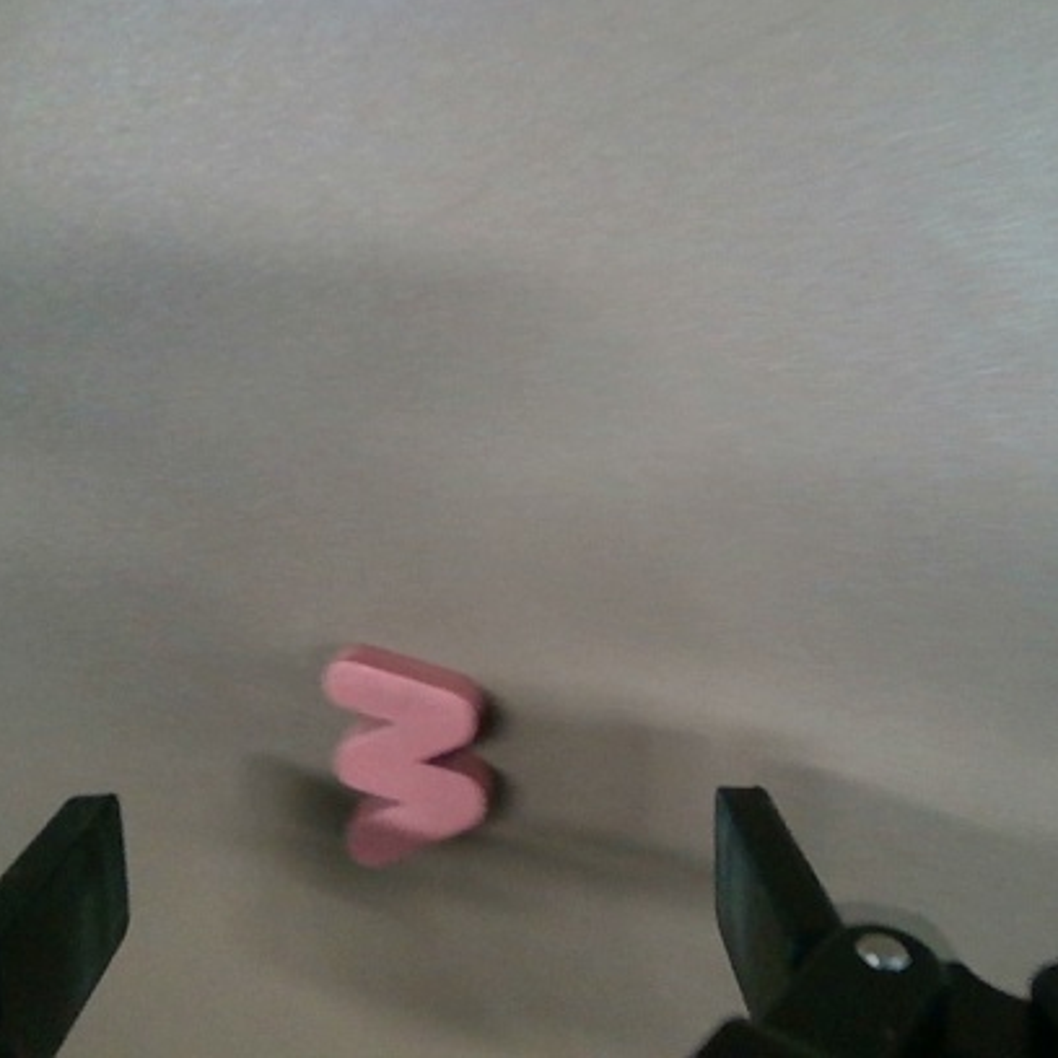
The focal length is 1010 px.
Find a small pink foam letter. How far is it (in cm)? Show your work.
Position in the image: (405, 758)
Endpoints: (400, 656), (423, 847)
Size in the image = √((423 - 400)² + (847 - 656)²) = 192 px
Actual size ≈ 3.3 cm
Depth = focal length · actual size / size in the image = 1010 · 3.3 / 192 = 17.4 cm
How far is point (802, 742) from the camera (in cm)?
16.0
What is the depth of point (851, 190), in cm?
14.8
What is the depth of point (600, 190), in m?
0.153
